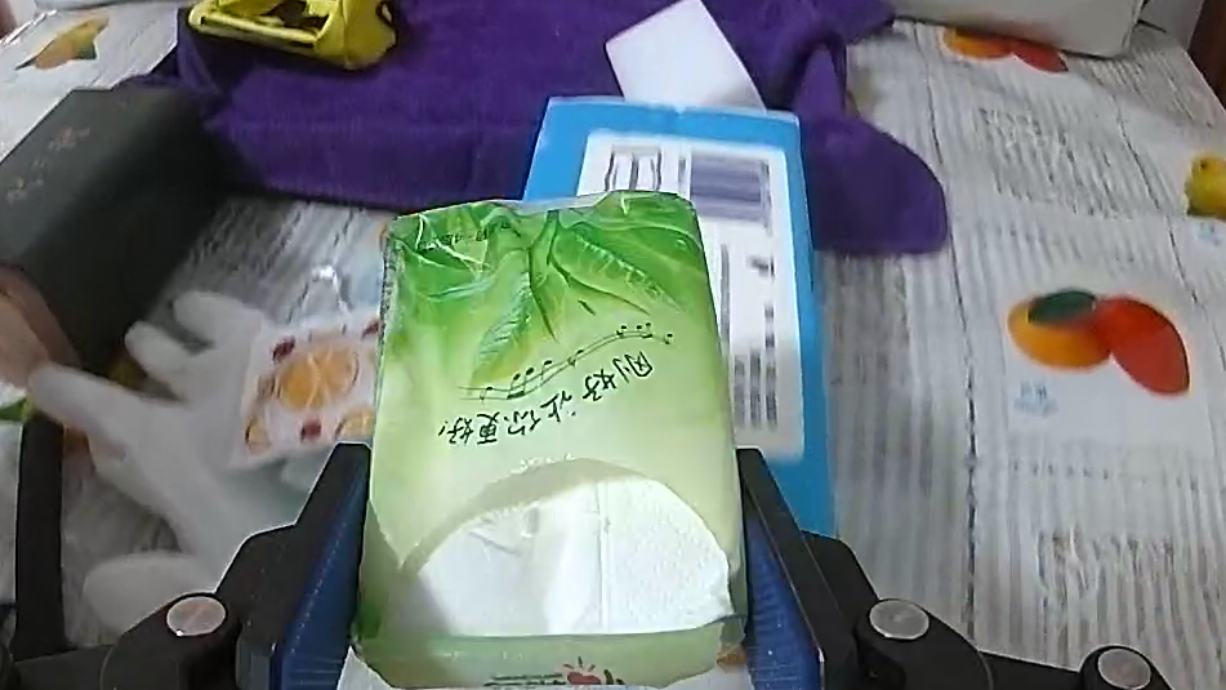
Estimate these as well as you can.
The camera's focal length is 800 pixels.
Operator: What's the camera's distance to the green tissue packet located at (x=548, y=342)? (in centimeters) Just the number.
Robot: 11.1
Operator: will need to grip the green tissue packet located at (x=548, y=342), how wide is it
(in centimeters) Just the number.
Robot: 4.9
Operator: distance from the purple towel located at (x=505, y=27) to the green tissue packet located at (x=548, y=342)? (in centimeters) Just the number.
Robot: 34.9
